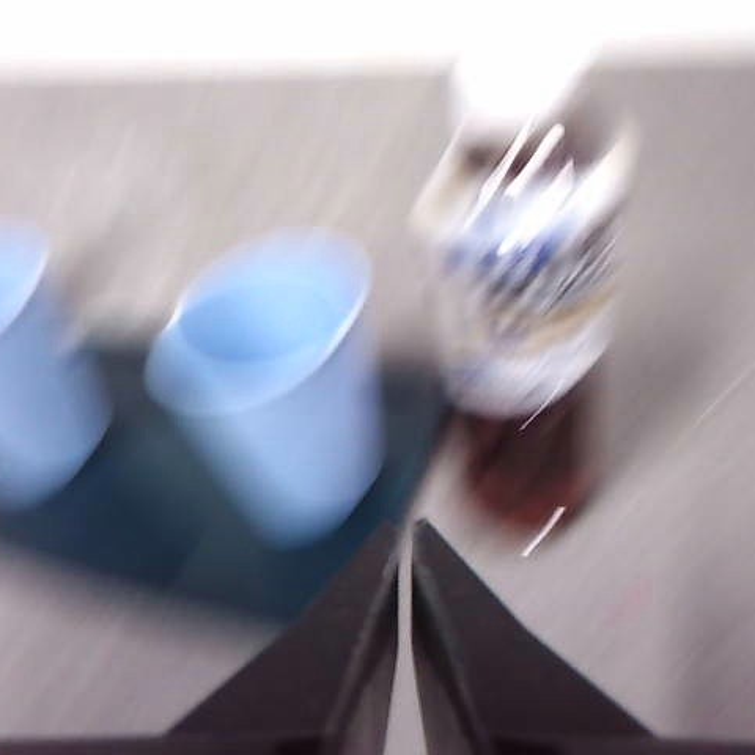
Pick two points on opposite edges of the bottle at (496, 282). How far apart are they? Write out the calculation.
Physical size ≈ 6.3 cm
Edge pixels: (432, 275), (610, 295)
Size in pixels = √((610 - 432)² + (295 - 275)²) = 179 px
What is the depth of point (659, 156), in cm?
54.3
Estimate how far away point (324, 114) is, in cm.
67.8
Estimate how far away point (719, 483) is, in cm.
33.7
